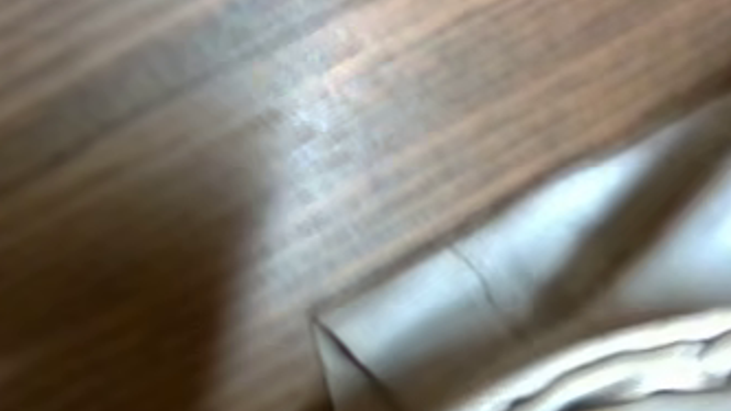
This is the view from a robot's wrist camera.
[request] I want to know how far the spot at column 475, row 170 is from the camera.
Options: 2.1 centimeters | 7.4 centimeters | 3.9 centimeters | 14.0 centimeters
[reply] 14.0 centimeters
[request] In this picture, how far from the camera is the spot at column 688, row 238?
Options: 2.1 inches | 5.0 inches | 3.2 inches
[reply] 5.0 inches
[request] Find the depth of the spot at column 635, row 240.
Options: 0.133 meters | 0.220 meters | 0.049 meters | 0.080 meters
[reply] 0.133 meters
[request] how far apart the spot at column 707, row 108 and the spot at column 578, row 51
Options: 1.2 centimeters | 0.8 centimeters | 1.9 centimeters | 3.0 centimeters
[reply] 3.0 centimeters
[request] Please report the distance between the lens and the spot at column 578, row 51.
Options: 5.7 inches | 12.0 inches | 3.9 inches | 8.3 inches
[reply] 5.7 inches
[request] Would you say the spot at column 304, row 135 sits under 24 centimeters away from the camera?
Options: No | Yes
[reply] Yes
